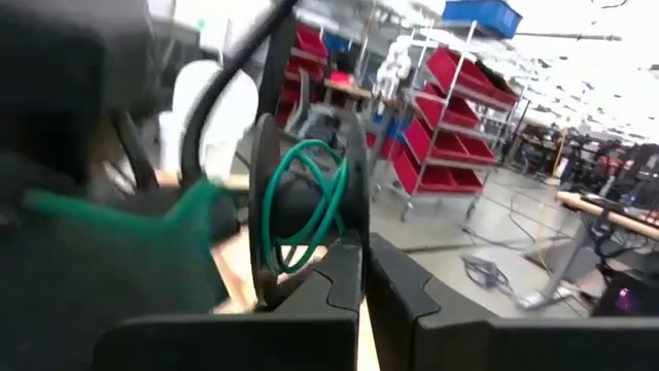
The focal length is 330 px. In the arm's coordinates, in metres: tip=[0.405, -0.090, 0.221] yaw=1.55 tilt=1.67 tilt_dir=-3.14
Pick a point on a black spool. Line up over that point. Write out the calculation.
Black spool: pixel (304, 206)
Spot straight below the gripper: (363, 243)
Gap right in the image ≈ -0.021 m
Gap up in the image ≈ 0.007 m
Image right, in the arm's axes = (cos(yaw), sin(yaw)) = (cos(1.55), sin(1.55)) = (0.021, 1.000)
Image up, in the arm's axes = (-sin(yaw), cos(yaw)) = (-1.000, 0.021)
Move = gap right × image right + gap up × image up = -0.021 × (0.021, 1.000) + 0.007 × (-1.000, 0.021) = (-0.007, -0.021) m
New position = tip + move = (0.405, -0.090) + (-0.007, -0.021) = (0.398, -0.111) m
Distance to move = √((-0.007)² + (-0.021)²) = 0.022 m
Lined up already (within 0.02 m)? 0.022 ≥ 0.02, so no
